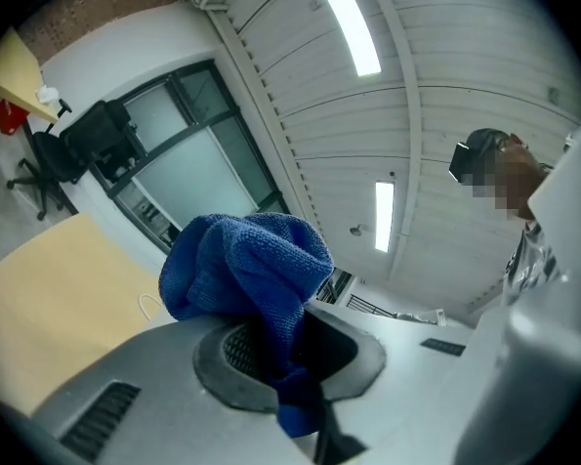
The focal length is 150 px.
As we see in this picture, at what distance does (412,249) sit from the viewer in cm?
211.1

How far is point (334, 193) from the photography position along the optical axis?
2.504 m

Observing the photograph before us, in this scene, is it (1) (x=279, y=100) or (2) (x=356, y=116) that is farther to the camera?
(1) (x=279, y=100)

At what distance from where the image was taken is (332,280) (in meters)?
6.196

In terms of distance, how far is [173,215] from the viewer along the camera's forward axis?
5.953 feet

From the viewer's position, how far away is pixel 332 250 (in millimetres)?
4038

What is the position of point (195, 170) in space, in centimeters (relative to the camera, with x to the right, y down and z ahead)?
(-140.8, -92.6, 186.4)

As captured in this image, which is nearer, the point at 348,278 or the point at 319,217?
the point at 319,217

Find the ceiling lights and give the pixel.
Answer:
[348,28]

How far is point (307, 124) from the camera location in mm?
1811

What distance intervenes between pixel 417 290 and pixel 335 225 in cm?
239.5

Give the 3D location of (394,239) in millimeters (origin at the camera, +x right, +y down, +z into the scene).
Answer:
(1796, 133, 2283)

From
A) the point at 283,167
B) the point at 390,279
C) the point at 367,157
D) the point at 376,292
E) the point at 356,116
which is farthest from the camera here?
the point at 376,292

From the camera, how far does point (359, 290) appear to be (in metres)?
8.264

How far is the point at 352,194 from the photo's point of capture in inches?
88.50

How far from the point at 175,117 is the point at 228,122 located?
870mm

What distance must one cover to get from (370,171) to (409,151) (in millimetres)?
565

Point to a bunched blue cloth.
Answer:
(250,268)

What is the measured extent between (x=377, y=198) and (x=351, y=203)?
33.75 inches
